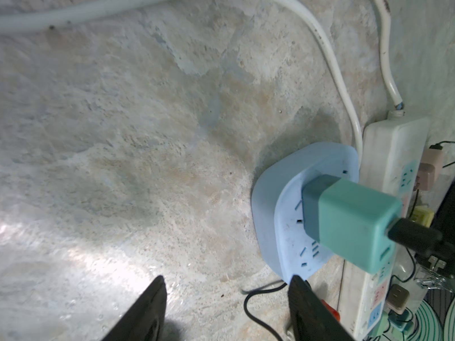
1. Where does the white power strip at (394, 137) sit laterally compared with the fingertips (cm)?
16.1 cm to the right
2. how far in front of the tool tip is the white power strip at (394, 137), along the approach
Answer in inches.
4.5 in
